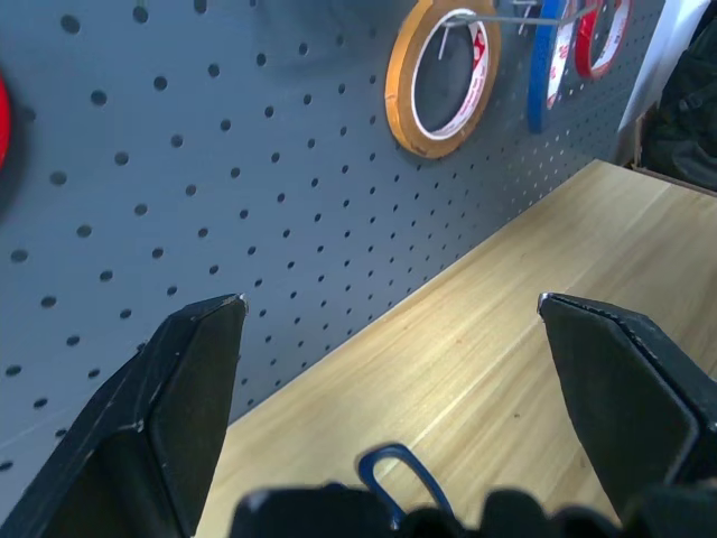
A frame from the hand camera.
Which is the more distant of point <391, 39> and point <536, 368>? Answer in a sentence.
Point <536, 368> is more distant.
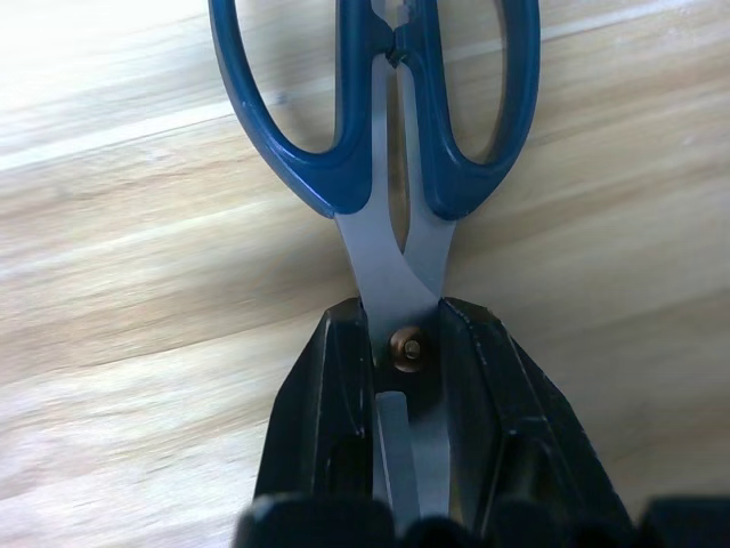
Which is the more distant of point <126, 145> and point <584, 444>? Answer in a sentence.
Point <126, 145> is more distant.
